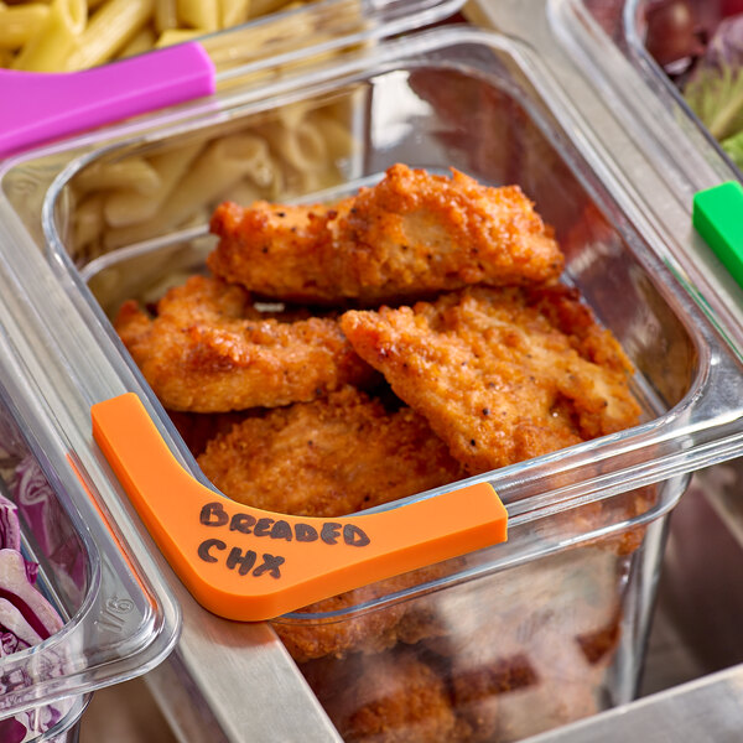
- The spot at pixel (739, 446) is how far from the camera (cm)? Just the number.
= 56.0
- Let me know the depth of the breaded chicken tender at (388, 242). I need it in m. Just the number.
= 0.598
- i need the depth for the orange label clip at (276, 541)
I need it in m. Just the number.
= 0.524
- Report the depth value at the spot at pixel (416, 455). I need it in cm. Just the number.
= 58.0
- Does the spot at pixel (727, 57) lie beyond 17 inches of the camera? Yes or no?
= Yes
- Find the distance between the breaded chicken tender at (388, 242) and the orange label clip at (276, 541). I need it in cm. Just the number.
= 12.3
